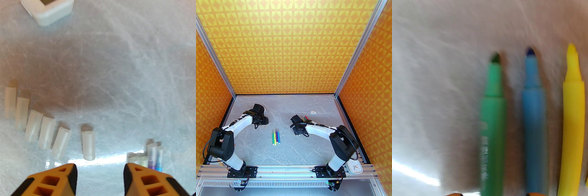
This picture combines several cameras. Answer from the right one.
> Does the direction the gripper faces take it within 1.3 cm of the green pen near (492,133)?
[A] Yes
[B] No
B
> Along the approach direction, how far must the gripper still advance to reach the green pen near (492,133)?
[A] 1.2 cm
[B] 2.4 cm
B
